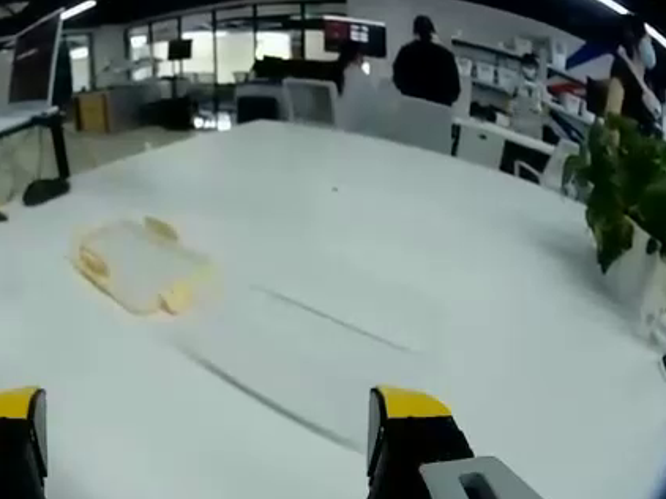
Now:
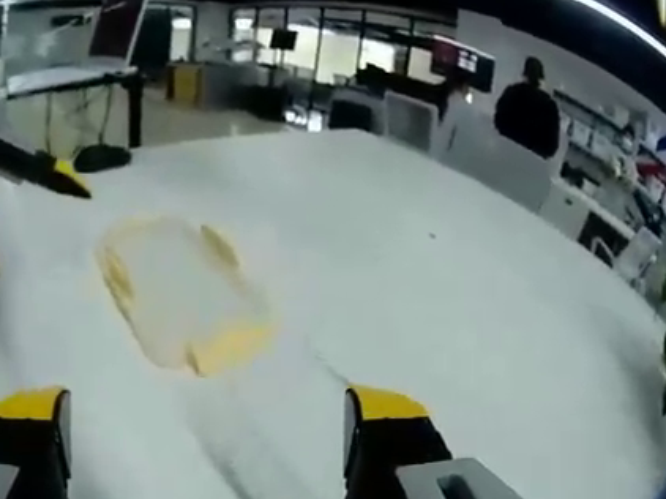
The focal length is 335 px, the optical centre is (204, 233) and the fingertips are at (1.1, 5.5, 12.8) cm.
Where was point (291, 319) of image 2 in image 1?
[230, 265]
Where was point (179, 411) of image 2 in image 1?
[162, 340]
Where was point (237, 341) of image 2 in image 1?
[194, 288]
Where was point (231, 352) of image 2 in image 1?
[191, 295]
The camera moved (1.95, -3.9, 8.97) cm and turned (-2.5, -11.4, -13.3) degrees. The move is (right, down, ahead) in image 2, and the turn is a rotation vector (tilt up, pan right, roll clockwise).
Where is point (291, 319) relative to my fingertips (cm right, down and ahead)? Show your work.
Same point in image 1: (230, 265)
Lens distortion: too large to triangulate
Depth by eye ≈ 26.7 cm
Right of the camera ≈ 7.2 cm
Down from the camera ≈ 7.2 cm
Offset = (right, down, depth) − fingertips = (7.2, 7.2, 26.7) − (1.1, 5.5, 12.8) = (6.1, 1.7, 13.9) cm
Between the fingers? no
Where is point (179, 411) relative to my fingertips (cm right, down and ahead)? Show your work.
Same point in image 1: (162, 340)
Lens distortion: too large to triangulate
Depth by eye ≈ 18.9 cm
Right of the camera ≈ -1.6 cm
Down from the camera ≈ 11.2 cm
Offset = (right, down, depth) − fingertips = (-1.6, 11.2, 18.9) − (1.1, 5.5, 12.8) = (-2.7, 5.7, 6.1) cm
Between the fingers? no
